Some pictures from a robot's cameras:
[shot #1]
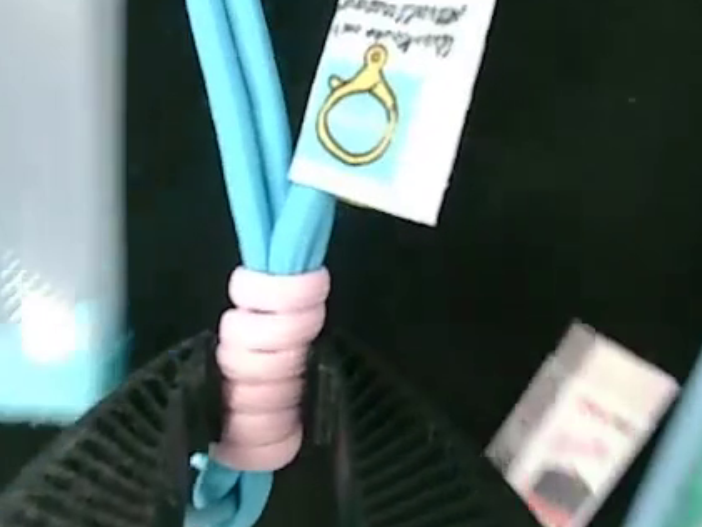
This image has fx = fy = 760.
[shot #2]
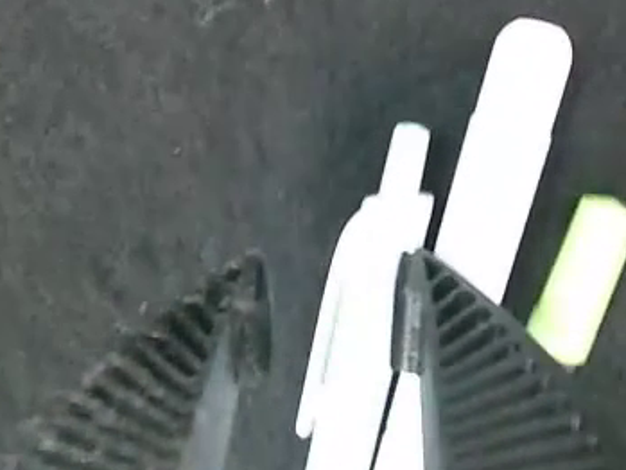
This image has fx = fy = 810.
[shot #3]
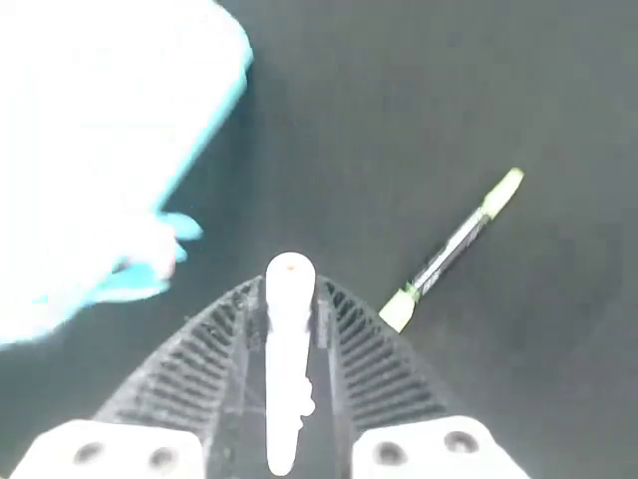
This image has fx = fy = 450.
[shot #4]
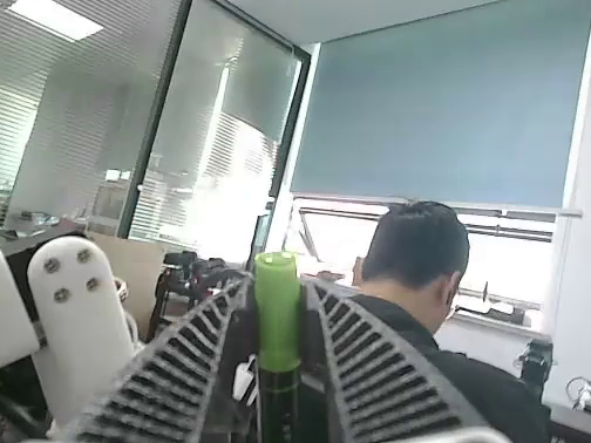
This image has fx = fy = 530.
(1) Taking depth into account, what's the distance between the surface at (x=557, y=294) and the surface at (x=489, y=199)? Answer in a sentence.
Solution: The distance separating the surface at (x=557, y=294) and the surface at (x=489, y=199) is roughly 58.5 centimetres.
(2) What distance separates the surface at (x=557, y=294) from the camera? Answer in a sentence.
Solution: From the viewpoint of this photo, the surface at (x=557, y=294) is 237.5 centimetres away.
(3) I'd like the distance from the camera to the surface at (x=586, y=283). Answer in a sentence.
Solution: The distance between the lens and the surface at (x=586, y=283) is 230.4 centimetres.
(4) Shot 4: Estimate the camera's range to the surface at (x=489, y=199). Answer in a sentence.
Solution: The range from the camera to the surface at (x=489, y=199) is 272.0 centimetres.
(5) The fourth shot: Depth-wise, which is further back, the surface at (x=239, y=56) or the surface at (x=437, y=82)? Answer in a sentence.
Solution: Of the surface at (x=239, y=56) and the surface at (x=437, y=82), the camera is farther from the surface at (x=239, y=56).
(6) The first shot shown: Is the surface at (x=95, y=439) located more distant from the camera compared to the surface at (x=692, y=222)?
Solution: no
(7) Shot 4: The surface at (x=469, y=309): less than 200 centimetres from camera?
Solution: no
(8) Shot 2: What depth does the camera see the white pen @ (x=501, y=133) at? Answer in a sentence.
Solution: The camera is separated from the white pen @ (x=501, y=133) by 12.2 centimetres.
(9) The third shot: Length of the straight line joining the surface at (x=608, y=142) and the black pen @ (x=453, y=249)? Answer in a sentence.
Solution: The segment joining the surface at (x=608, y=142) and the black pen @ (x=453, y=249) has a length of 12.2 centimetres.
